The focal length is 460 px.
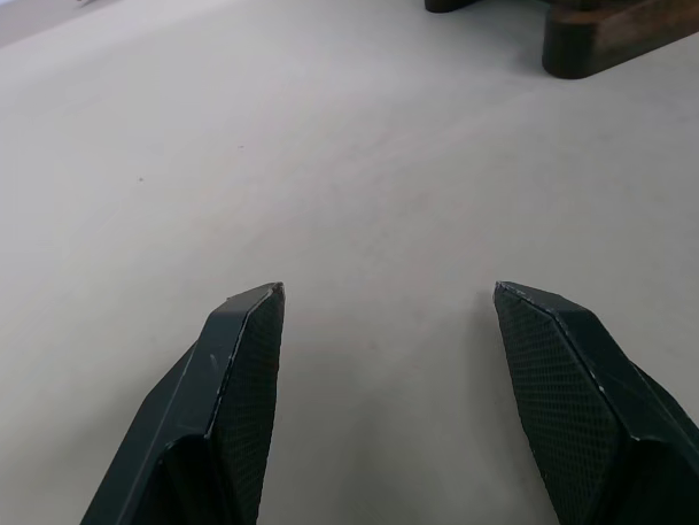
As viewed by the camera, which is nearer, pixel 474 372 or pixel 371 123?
pixel 474 372

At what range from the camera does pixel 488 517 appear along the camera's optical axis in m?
0.080

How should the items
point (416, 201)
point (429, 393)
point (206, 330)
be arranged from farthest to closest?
point (416, 201), point (429, 393), point (206, 330)

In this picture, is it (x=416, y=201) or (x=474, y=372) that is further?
(x=416, y=201)

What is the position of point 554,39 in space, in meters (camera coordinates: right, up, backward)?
(0.075, 0.081, -0.163)

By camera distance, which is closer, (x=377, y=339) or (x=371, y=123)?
(x=377, y=339)

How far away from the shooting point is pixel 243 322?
0.076 metres

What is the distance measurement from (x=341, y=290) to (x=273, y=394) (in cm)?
3.5

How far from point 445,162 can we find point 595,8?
83 mm

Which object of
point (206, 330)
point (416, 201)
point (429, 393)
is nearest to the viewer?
point (206, 330)

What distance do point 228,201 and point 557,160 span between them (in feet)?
0.348

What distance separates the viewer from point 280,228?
0.141 metres

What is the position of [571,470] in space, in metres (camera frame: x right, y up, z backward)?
(0.035, -0.032, -0.070)

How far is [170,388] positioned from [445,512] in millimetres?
54

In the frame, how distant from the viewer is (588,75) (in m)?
0.164

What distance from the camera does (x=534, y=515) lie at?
3.06 inches

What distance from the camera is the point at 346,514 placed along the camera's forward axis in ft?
0.273

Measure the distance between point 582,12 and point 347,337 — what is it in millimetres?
146

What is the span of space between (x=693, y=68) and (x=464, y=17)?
103 mm

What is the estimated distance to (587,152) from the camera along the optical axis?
13.6 centimetres

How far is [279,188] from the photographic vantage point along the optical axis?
0.506ft

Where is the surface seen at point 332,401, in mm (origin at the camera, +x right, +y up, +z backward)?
(-4, -30, -97)

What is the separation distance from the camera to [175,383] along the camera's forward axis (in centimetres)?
6.6
